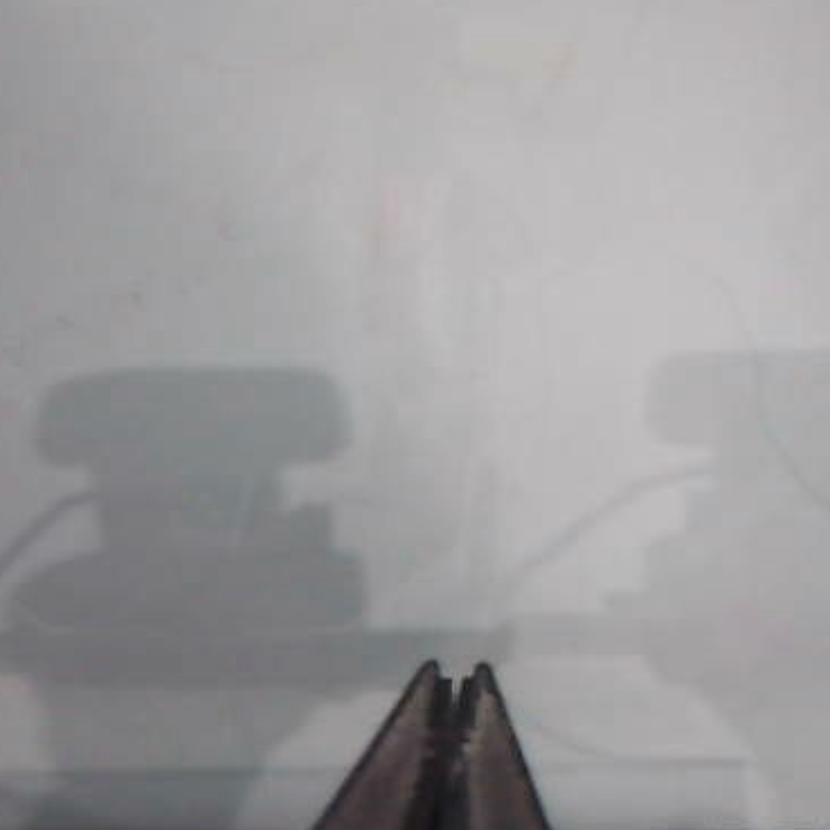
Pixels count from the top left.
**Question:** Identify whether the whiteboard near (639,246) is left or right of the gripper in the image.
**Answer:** In this image, the whiteboard near (639,246) sits on the gripper's right.

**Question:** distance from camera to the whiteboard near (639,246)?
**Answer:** The whiteboard near (639,246) is at a depth of 23.3 centimeters.

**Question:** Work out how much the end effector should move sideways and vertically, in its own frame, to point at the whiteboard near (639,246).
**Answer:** Aligning the claw with the whiteboard near (639,246) in the gripper frame takes 2.5 centimeters right and 2.8 centimeters down.

